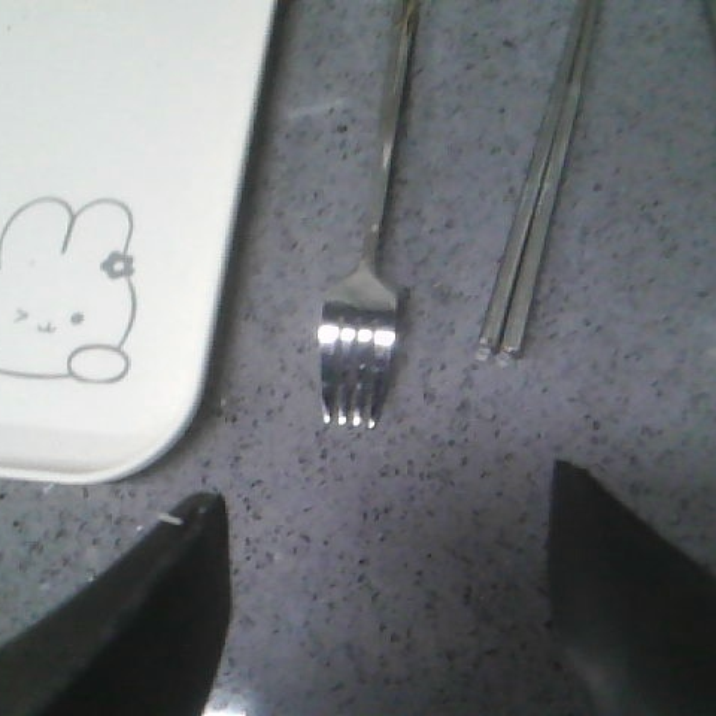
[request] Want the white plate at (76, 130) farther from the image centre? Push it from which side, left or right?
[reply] right
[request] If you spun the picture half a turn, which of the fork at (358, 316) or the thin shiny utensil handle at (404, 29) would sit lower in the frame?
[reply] the thin shiny utensil handle
